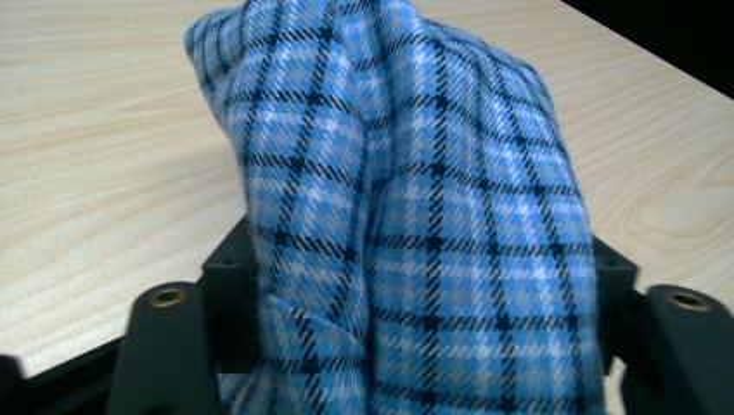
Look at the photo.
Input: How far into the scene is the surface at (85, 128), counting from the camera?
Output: about 17.3 centimeters
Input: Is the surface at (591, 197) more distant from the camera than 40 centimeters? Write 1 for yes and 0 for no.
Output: 0
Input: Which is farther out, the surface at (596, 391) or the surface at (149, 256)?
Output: the surface at (149, 256)
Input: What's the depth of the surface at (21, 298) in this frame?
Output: about 12.2 centimeters
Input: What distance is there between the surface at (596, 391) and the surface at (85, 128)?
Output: about 21.4 centimeters
